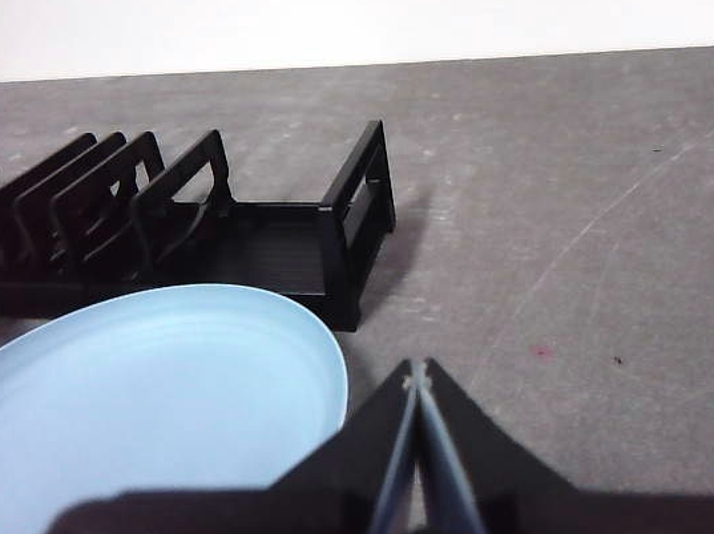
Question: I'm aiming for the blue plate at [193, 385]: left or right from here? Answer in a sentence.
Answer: To center on the blue plate at [193, 385], the arm must translate left.

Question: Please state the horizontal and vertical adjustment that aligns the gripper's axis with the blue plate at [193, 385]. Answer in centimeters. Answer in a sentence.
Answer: The in-plane displacement from the gripper axis to the blue plate at [193, 385] amounts to 11.5 centimeters left and 10.0 centimeters down.

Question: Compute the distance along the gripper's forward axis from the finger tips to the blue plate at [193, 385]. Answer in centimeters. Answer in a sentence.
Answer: The along-axis distance from the fingertips to the blue plate at [193, 385] works out to 14.8 centimeters.

